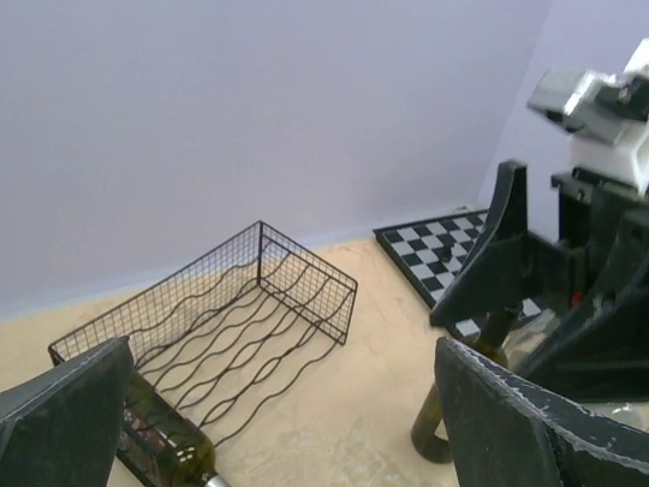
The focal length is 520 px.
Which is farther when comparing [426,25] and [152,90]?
[426,25]

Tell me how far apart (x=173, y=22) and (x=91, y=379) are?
2.216 feet

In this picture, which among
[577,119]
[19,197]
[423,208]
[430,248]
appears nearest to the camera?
[577,119]

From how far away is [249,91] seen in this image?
2.627 ft

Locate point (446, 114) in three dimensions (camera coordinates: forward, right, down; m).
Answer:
(1.029, 0.239, -0.252)

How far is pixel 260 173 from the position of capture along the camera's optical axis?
0.90 meters

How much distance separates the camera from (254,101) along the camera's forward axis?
2.672 feet

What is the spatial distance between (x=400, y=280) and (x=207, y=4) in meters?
0.58

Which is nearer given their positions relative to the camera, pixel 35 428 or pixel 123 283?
pixel 35 428

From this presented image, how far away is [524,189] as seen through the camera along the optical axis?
1.098ft

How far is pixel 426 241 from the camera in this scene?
1073 mm

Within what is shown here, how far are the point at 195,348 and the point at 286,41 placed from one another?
1.608 ft

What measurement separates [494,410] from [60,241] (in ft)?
2.72

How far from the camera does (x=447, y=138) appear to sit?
1.07 metres

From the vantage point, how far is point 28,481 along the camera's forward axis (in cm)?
8.6

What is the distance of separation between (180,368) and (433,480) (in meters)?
0.40

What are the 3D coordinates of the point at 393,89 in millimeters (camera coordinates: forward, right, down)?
(932, 122, -273)

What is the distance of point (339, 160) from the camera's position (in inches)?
38.24

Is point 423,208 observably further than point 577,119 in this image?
Yes

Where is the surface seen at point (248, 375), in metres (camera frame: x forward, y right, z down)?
(0.779, -0.117, 0.202)

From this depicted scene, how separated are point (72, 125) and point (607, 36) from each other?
878 mm

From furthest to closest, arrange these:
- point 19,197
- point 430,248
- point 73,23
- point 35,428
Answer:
1. point 430,248
2. point 19,197
3. point 73,23
4. point 35,428

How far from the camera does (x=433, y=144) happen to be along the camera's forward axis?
1.06 m
